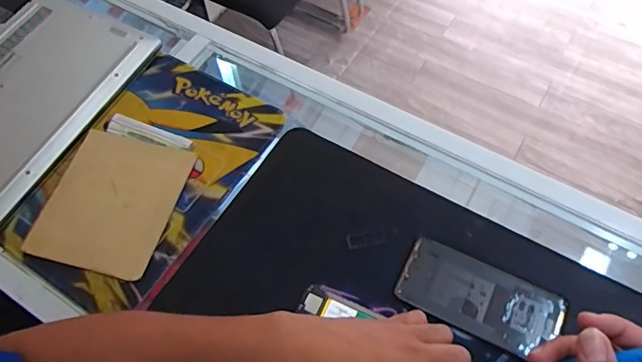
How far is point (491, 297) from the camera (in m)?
0.466
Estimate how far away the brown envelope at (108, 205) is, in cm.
53.3
